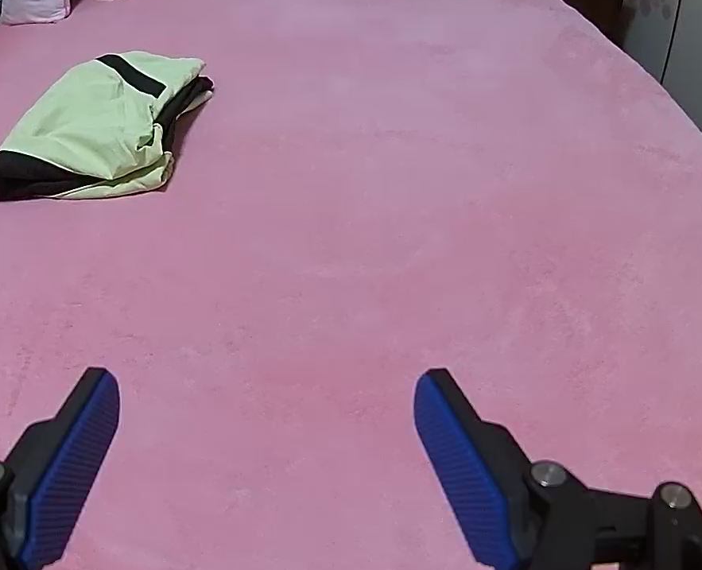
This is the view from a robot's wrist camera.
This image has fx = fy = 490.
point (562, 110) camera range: 25.0 in
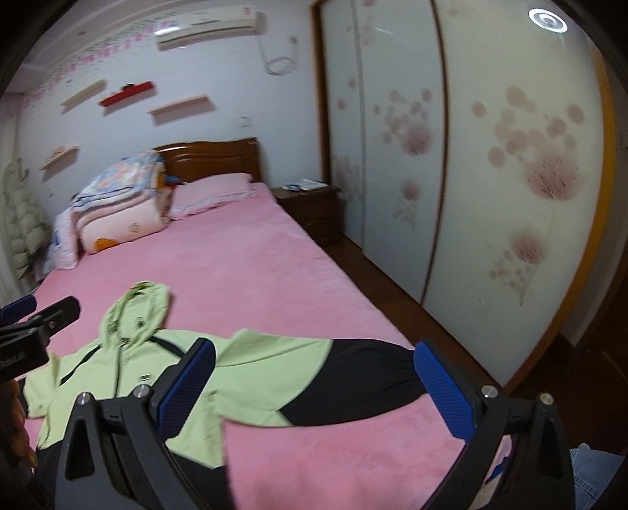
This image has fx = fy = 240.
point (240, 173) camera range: 66.0 in
